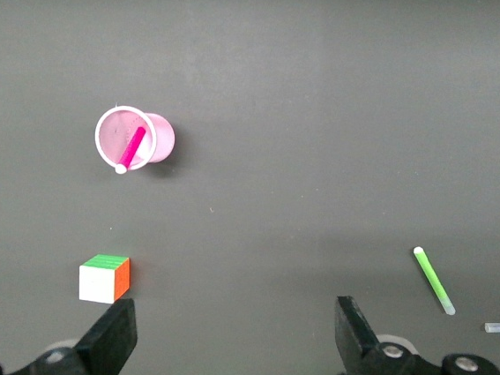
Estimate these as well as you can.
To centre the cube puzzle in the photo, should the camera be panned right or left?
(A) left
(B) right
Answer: A
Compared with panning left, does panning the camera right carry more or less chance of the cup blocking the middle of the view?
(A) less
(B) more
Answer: A
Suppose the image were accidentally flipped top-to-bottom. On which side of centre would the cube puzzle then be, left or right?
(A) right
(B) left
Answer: B
